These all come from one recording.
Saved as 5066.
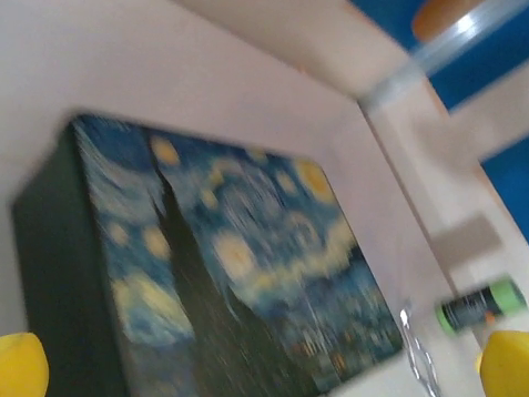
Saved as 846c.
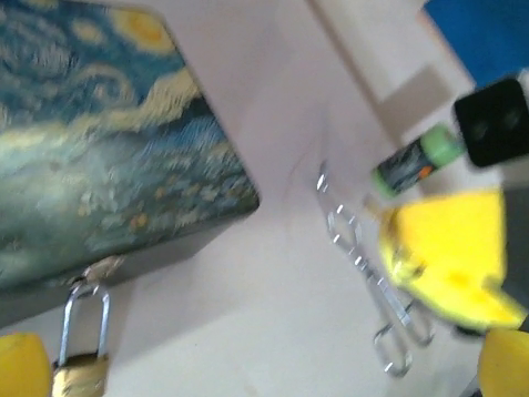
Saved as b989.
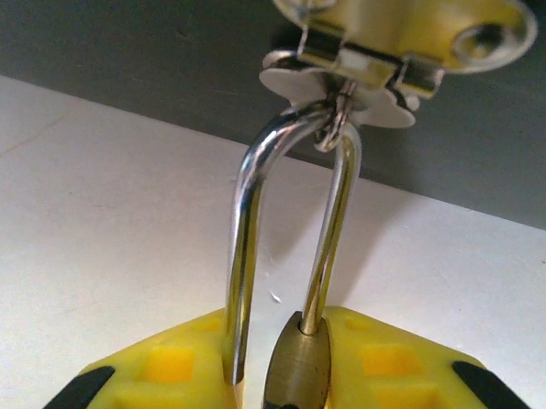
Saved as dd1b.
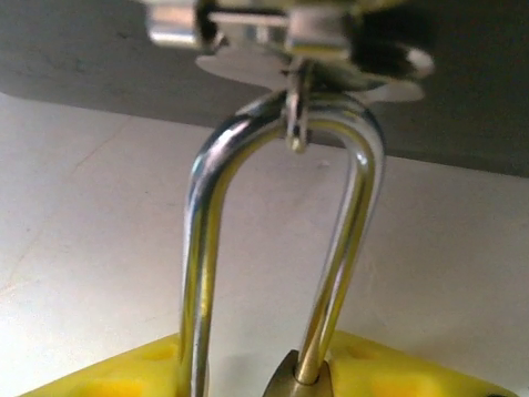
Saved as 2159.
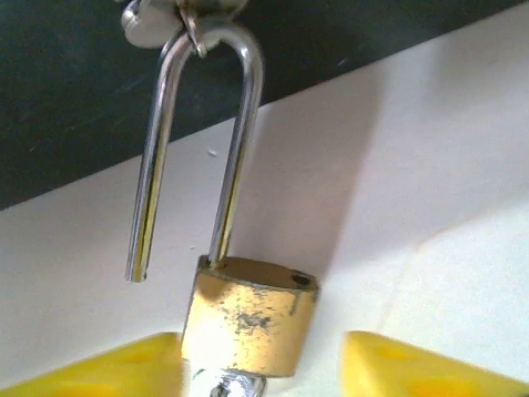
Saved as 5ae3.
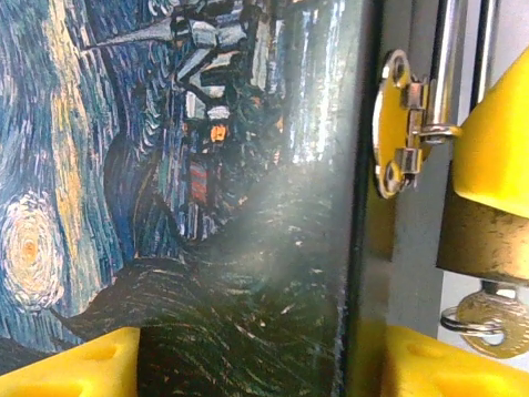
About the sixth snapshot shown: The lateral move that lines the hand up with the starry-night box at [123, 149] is 28 mm to the left.
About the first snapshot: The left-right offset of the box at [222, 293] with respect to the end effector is 20 mm to the left.
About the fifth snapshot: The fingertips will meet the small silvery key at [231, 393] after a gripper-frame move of 8 mm to the left, 29 mm down and 14 mm forward.
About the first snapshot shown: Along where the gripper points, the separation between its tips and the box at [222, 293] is 116 mm.
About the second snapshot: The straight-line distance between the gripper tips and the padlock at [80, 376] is 186 mm.
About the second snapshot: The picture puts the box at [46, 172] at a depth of 215 mm.
